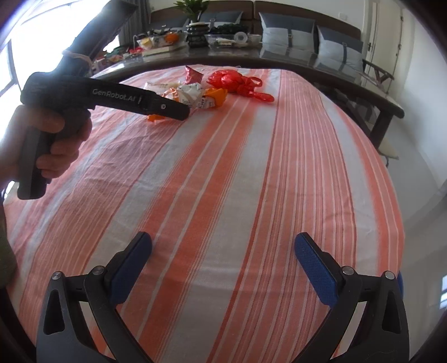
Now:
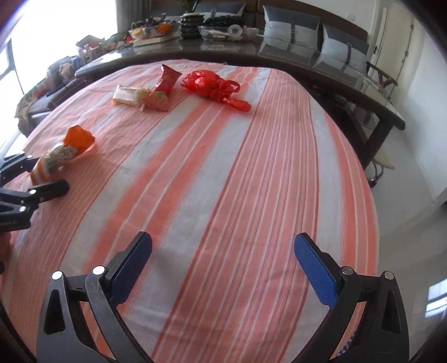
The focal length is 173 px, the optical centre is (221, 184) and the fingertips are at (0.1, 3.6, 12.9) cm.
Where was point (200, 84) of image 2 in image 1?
[227, 80]
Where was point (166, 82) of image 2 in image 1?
[194, 79]
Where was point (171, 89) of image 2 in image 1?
[199, 86]
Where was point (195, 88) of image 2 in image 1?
[223, 84]
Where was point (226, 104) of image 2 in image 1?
[252, 97]
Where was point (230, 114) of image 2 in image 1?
[256, 105]
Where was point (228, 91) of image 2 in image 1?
[252, 86]
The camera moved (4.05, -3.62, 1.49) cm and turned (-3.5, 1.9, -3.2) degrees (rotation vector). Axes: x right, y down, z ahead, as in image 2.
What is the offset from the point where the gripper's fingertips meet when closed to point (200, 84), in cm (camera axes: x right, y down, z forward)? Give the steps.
In image 1: (227, 80)
Lens distortion: too large to triangulate
Depth ≈ 21.8 cm
Right of the camera ≈ -3.1 cm
Down from the camera ≈ -14.6 cm
Offset = (right, down, depth) − fingertips = (-3.1, -14.6, 21.8) − (0.1, 3.6, 12.9) = (-3.2, -18.2, 8.9) cm
Between the fingers? no
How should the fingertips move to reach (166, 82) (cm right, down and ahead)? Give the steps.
In image 1: (194, 79)
Lens distortion: too large to triangulate
Depth ≈ 21.8 cm
Right of the camera ≈ -8.4 cm
Down from the camera ≈ -15.5 cm
Offset = (right, down, depth) − fingertips = (-8.4, -15.5, 21.8) − (0.1, 3.6, 12.9) = (-8.5, -19.1, 8.9) cm
Between the fingers? no
